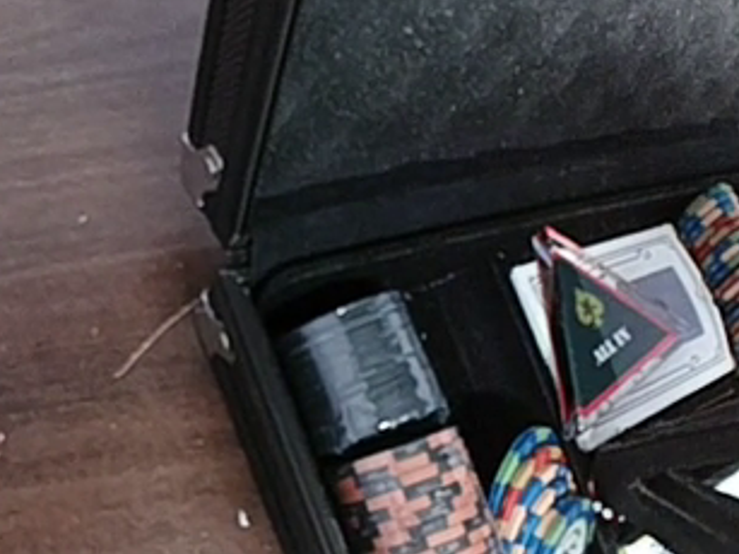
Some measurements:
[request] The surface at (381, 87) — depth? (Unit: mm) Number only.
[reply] 212
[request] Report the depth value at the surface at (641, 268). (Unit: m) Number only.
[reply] 0.292
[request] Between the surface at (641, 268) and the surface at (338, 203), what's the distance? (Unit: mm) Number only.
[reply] 131
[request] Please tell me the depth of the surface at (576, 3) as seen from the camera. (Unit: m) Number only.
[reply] 0.233
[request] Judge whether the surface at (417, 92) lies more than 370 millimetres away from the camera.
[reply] nope
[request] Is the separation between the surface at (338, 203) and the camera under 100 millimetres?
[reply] nope
